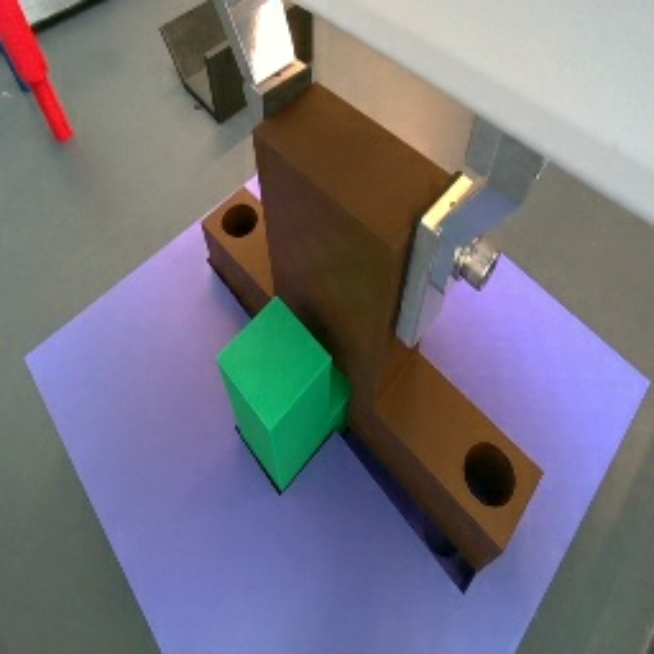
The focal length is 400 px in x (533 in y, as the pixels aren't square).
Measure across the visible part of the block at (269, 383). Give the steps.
True span: about 5.5 cm
Opposite edges: (232, 341), (320, 441)
Span in pixels = sqrt((320 - 232)^2 + (441 - 341)^2) = 133 px
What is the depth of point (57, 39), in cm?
42.6
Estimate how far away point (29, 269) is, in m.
0.298
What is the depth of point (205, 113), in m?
0.374
